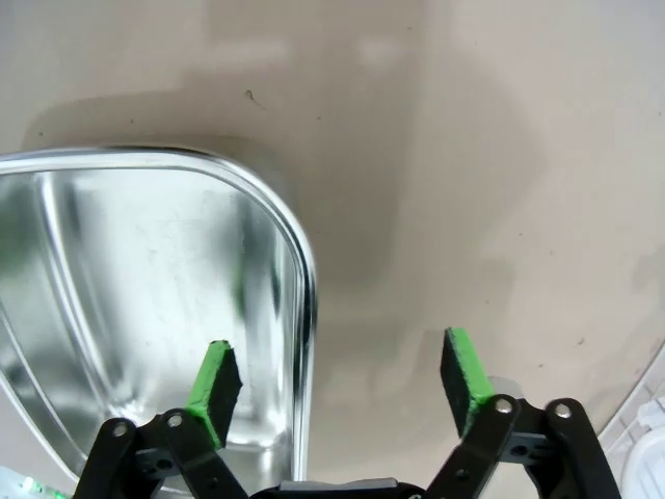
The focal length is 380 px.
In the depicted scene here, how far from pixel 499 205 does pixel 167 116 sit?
12.1 cm

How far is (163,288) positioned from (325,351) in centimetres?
7.5

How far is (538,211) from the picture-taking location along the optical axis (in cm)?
13.2

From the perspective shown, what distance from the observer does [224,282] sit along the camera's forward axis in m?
0.14

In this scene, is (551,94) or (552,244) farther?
(552,244)

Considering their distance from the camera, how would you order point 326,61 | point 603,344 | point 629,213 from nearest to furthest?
1. point 326,61
2. point 629,213
3. point 603,344

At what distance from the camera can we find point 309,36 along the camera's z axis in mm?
102

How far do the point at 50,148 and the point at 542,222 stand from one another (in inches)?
7.74

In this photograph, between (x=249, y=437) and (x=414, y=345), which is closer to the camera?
(x=414, y=345)

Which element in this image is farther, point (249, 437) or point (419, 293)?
point (249, 437)

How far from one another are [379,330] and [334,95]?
3.80 inches

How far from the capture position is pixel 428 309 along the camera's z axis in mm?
154

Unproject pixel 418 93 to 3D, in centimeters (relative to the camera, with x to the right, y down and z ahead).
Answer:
(2.7, -5.2, 11.1)

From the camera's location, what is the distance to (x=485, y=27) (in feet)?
0.33

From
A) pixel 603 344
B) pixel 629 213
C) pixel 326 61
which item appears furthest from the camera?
pixel 603 344

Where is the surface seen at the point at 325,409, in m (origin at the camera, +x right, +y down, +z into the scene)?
(-0.004, 0.078, 0.185)

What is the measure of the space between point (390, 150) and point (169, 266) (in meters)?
0.10

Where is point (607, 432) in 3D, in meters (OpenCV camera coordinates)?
(0.218, 0.140, 0.220)

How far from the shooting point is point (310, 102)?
11.2 cm

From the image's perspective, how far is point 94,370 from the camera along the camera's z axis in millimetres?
169

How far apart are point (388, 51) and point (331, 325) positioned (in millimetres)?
108

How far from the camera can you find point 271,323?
0.509 feet

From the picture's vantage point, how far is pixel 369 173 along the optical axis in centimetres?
12.4
